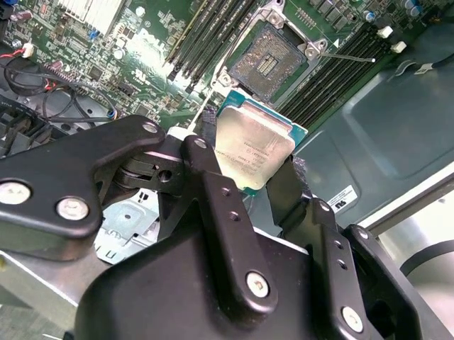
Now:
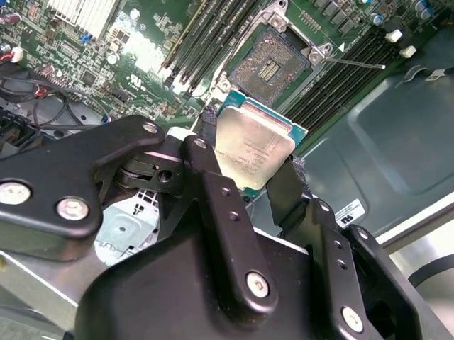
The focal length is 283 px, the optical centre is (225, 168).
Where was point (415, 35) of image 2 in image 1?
[405, 32]
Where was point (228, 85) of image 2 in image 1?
[229, 79]
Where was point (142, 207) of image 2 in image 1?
[146, 196]
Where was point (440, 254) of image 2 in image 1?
[431, 242]
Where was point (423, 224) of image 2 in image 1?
[409, 204]
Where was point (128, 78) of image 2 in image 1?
[133, 72]
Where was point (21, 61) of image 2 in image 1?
[31, 57]
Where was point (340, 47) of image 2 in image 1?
[334, 43]
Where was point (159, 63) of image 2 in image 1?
[163, 58]
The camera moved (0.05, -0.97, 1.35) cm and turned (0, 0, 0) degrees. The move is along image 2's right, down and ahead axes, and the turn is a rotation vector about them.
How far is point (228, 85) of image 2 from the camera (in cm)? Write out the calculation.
In image 1: (229, 79)
Lens distortion: small
With the camera's turn undone = (229, 79) rotated by (0, 0, 0) degrees = (229, 79)
Shift in y = 79 − 85 = -6 px, too small to triangulate
Depth ≈ 26.3 cm
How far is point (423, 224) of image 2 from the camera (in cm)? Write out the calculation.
In image 1: (409, 204)
Lens distortion: small
With the camera's turn undone = (409, 204) rotated by (0, 0, 0) degrees = (409, 204)
Shift in y = 204 − 224 = -20 px
Pixels from centre = 204 − 168 = 36 px
Depth = (focal length × move down − pixels from centre × move ahead) ÷ shift = (283 × (-0.97) − 36 × 1.35) ÷ (-20) = (-274.51 − 48.6) ÷ (-20) = -323.11 ÷ (-20) = 16.2 cm
